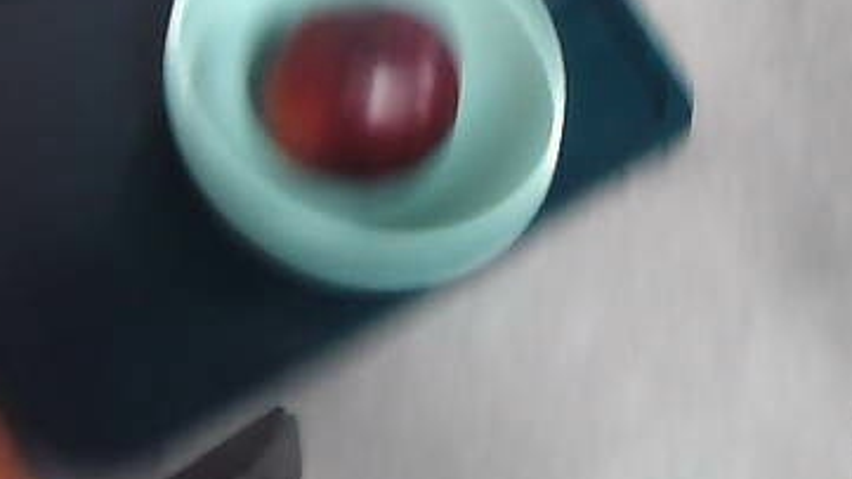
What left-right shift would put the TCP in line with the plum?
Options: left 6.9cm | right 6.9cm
left 6.9cm
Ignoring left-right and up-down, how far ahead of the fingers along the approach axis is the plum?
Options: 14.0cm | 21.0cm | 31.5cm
21.0cm
